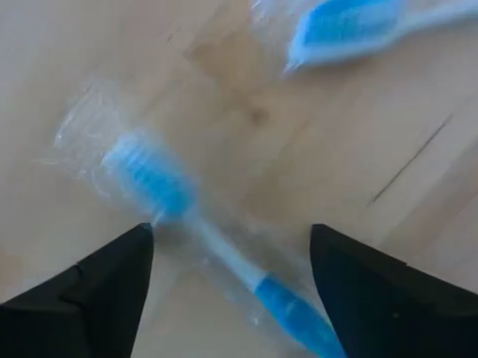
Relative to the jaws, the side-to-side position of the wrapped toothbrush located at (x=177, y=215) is 1.7 centimeters left.
